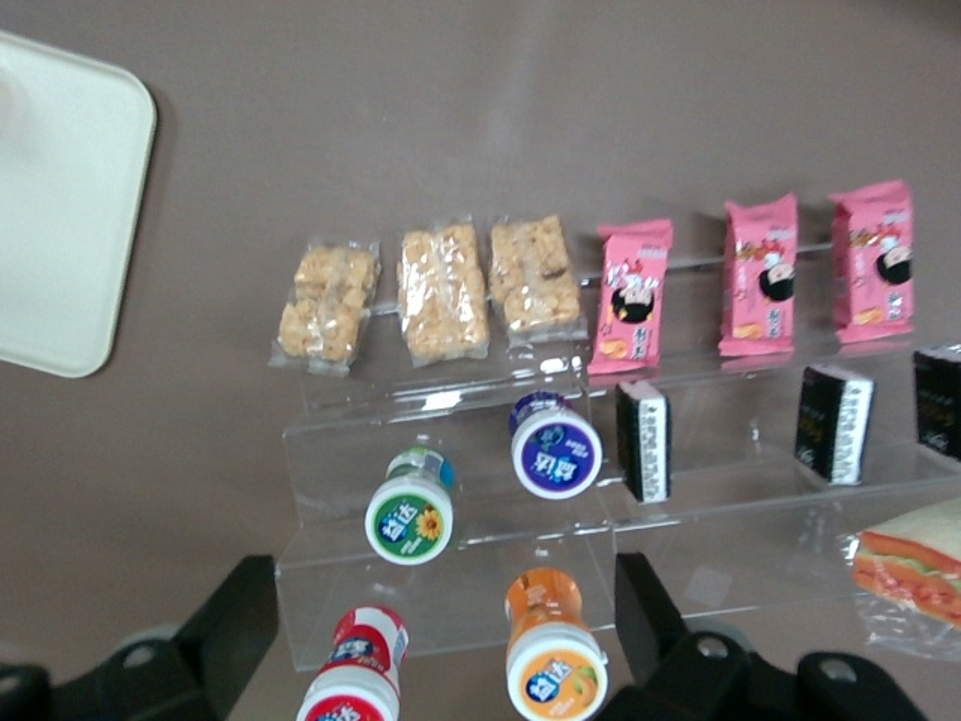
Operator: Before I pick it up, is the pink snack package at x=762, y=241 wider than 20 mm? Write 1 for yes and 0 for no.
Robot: 1
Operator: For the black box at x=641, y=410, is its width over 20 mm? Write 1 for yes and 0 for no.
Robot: 1
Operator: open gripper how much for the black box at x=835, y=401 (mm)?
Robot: 47
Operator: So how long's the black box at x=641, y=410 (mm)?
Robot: 83
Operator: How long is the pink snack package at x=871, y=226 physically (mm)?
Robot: 122
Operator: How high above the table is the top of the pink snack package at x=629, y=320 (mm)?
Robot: 66
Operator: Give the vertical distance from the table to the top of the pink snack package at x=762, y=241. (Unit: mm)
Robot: 65
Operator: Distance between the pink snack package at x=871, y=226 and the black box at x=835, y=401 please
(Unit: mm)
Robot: 157
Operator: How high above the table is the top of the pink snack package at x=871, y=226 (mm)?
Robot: 63
